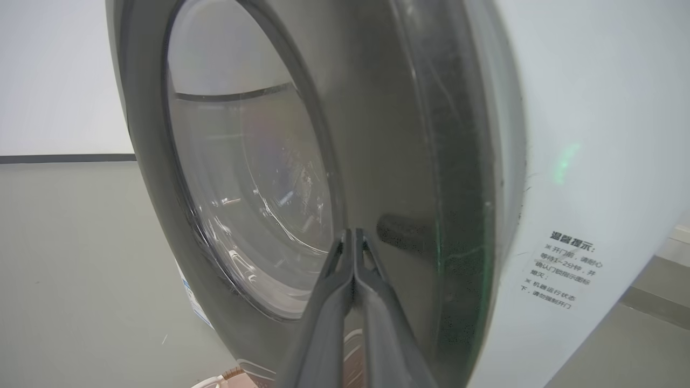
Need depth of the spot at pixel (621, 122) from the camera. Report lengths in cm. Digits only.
12
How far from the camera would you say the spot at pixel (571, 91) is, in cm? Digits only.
13
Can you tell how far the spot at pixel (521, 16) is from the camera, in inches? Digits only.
5
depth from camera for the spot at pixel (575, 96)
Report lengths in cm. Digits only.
13
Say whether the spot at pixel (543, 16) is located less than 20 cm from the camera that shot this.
yes
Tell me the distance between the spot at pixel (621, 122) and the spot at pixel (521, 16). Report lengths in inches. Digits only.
3
